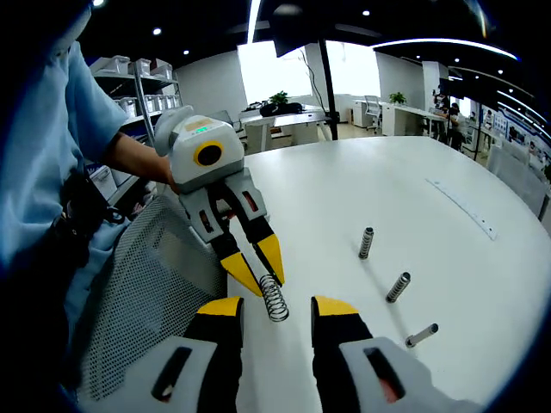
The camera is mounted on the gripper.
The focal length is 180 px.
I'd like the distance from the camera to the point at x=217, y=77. approximately 3.262 m
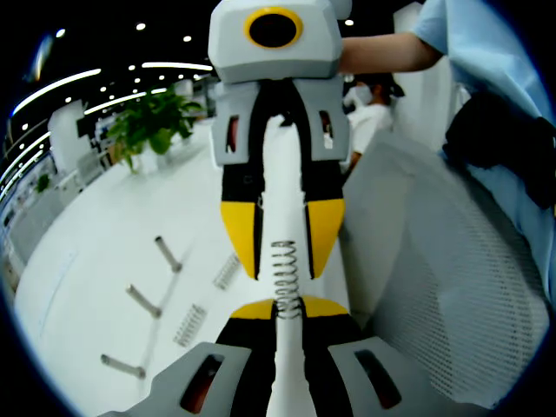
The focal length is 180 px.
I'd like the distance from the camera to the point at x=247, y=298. approximately 0.186 m
